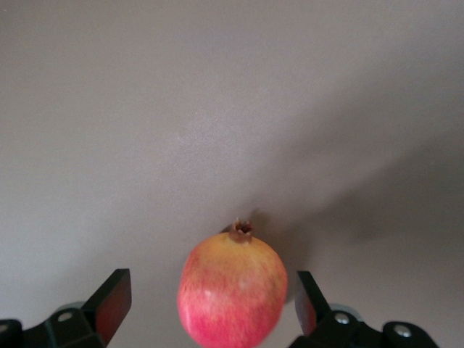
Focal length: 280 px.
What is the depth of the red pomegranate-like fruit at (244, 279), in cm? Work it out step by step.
Physical size ~ 7.5 cm
Edge pixels: (186, 331), (276, 252)
Size in the image = sqrt((276 - 186)**2 + (331 - 252)**2) = 120 px
Distance = focal length * physical size / size in the image = 280 * 7.5 / 120 = 17.5 cm
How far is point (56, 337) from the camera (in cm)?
9.5
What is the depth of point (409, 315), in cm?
20.2
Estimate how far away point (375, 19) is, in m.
0.183
